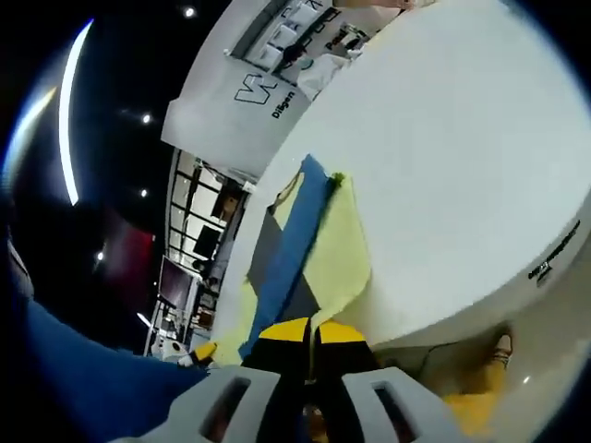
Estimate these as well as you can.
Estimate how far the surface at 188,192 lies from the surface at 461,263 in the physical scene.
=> approx. 493.5 centimetres
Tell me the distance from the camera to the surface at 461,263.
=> approx. 8.0 centimetres
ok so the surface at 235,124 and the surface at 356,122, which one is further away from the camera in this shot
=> the surface at 235,124
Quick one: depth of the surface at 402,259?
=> approx. 12.0 centimetres
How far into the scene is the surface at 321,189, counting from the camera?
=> approx. 26.4 centimetres
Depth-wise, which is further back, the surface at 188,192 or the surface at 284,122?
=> the surface at 188,192
